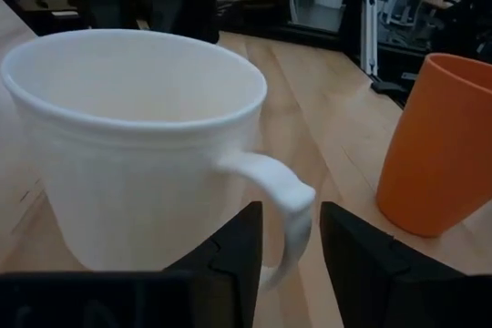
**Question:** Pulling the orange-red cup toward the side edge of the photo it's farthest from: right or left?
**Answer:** Left

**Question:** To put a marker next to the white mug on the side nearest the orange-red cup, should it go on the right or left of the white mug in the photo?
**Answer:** Right

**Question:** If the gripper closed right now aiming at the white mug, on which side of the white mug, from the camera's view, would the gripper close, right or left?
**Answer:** Right

